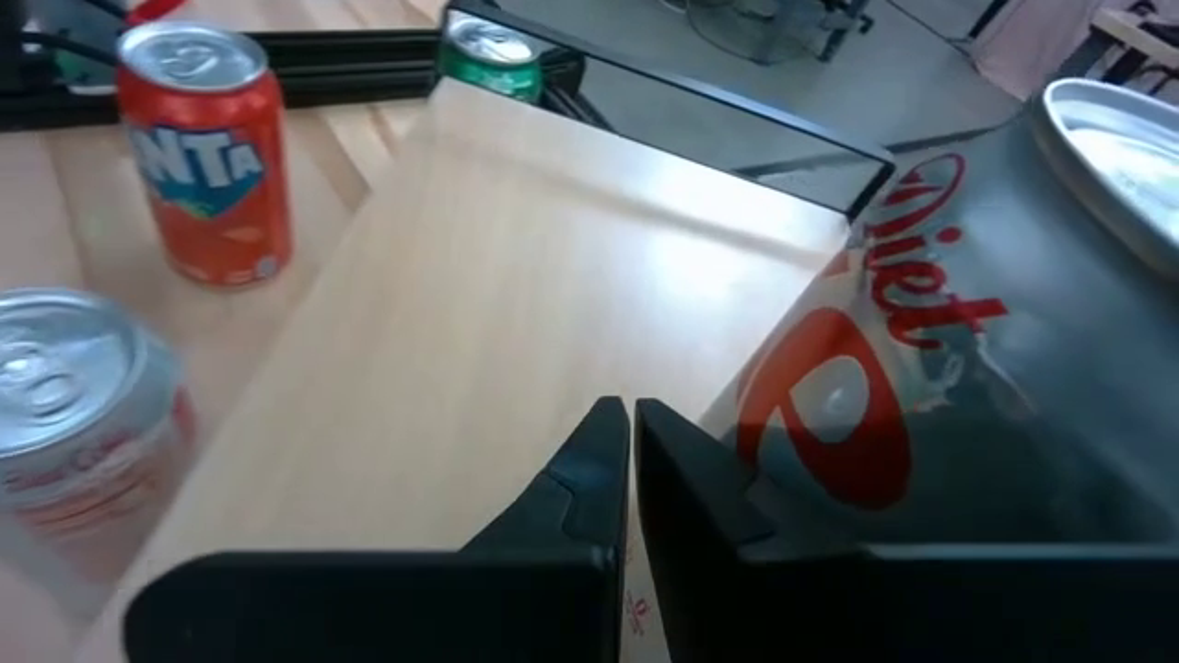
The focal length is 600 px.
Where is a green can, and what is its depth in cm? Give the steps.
Position in the image: (492, 61)
Edge pixels: (441, 40), (542, 73)
Size in the image = sqrt((542 - 441)^2 + (73 - 40)^2) = 106 px
Physical size: about 6.0 cm
Depth = focal length * physical size / size in the image = 600 * 6.0 / 106 = 34.0 cm
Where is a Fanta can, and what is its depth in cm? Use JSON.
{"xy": [205, 168], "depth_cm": 26.5}
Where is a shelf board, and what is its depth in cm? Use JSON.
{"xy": [518, 277], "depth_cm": 19.7}
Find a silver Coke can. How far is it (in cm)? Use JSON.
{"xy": [74, 424], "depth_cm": 15.2}
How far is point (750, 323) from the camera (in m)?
0.216
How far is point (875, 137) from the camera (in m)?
2.779
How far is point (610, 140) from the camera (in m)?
0.269
